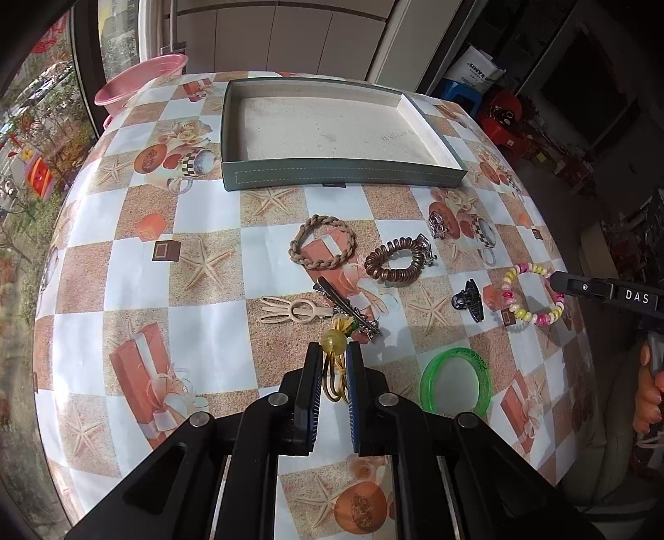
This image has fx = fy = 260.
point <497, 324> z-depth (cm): 23.7
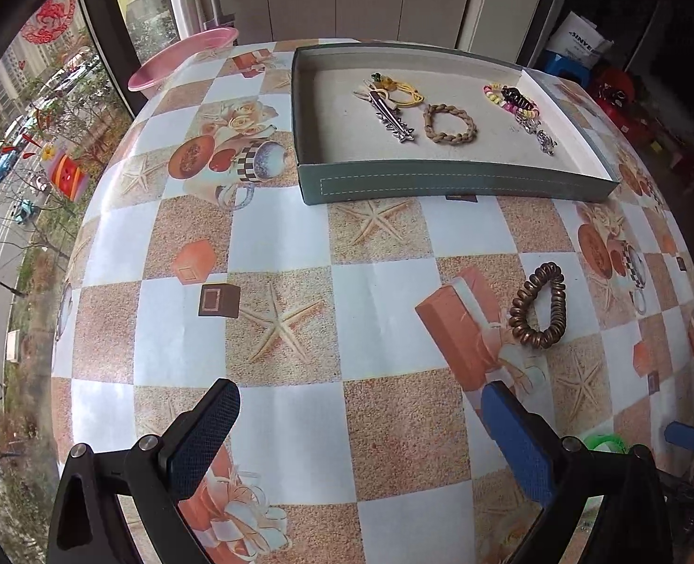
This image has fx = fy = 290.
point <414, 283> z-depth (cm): 19.2
